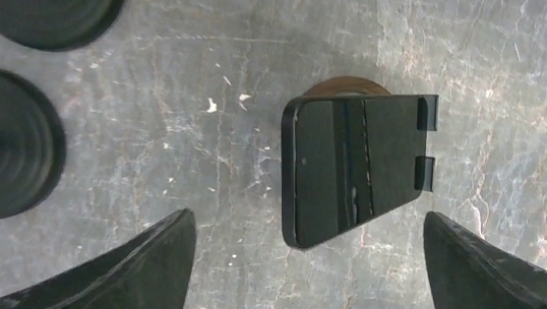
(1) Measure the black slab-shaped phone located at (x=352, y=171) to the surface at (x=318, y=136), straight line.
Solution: about 3.7 cm
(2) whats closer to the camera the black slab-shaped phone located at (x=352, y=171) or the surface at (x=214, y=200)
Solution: the black slab-shaped phone located at (x=352, y=171)
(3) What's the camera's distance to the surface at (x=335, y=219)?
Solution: about 21.6 cm
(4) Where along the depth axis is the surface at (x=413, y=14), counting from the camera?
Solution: about 32.6 cm
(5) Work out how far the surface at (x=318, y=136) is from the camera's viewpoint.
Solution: about 20.1 cm
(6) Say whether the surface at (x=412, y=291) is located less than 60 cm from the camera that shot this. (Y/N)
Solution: Y
